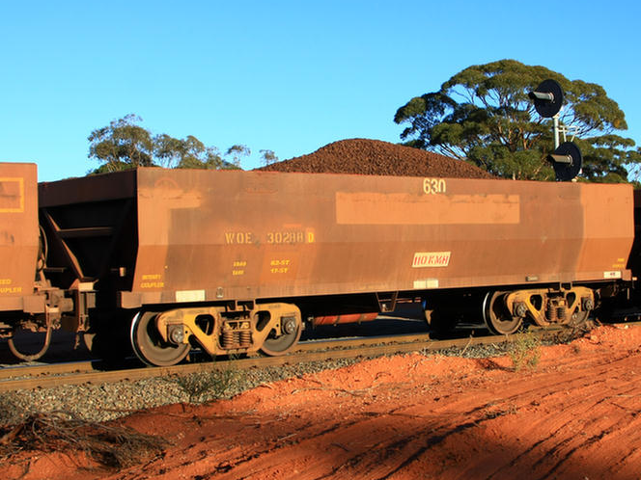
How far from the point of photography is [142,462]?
6214mm

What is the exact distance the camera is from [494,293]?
1423 centimetres

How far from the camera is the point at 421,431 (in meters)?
6.50

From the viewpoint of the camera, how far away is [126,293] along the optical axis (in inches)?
426

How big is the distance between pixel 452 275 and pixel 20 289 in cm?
689

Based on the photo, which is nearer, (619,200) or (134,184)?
(134,184)

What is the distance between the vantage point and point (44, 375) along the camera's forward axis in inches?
430

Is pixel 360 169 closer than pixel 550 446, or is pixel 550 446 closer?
pixel 550 446

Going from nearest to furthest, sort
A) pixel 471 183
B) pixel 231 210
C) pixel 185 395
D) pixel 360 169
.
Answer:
pixel 185 395, pixel 231 210, pixel 471 183, pixel 360 169

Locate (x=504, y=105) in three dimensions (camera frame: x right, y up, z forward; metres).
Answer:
(10.28, 7.53, 42.99)

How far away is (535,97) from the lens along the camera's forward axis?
1697 cm

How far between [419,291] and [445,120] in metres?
32.0

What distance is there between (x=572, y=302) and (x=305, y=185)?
6.55m

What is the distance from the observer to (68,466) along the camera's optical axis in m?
6.16

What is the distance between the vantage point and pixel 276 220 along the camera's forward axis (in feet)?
38.1

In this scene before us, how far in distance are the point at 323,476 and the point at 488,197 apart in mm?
8733

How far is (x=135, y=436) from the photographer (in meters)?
6.50

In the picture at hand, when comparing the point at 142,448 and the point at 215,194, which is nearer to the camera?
the point at 142,448

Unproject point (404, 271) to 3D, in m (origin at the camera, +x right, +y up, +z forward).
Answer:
(1.41, -0.52, 12.86)

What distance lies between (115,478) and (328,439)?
1703 mm

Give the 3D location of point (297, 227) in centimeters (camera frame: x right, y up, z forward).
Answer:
(-34, 18, 1175)

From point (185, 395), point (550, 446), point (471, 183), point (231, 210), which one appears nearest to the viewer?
point (550, 446)

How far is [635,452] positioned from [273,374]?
5744 mm
